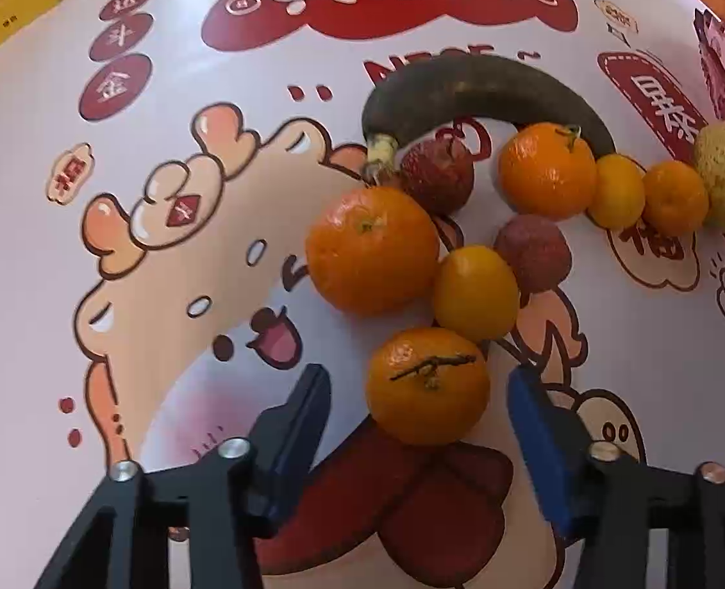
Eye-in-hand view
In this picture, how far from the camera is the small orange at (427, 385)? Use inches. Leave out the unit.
4.3

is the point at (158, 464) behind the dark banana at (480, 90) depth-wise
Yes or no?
no

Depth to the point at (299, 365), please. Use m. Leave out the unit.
0.144

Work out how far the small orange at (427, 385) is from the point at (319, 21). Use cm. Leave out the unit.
23.0

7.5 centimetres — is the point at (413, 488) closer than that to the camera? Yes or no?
no

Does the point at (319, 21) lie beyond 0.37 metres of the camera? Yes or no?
no

